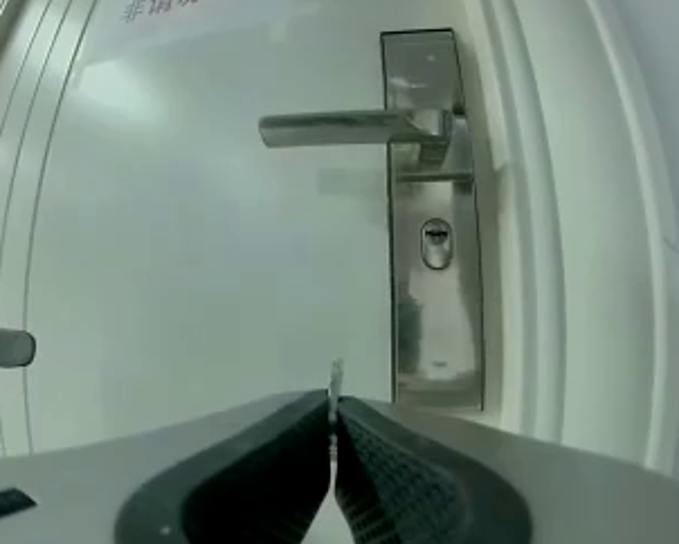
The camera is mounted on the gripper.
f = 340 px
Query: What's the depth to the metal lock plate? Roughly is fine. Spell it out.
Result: two hundred fifty-six millimetres
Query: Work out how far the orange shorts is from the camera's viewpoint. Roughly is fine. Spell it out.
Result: not visible
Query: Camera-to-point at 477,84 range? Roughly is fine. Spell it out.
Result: two hundred sixty-two millimetres
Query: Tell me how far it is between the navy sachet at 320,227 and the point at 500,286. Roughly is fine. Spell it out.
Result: not visible
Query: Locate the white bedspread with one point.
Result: white bedspread not found
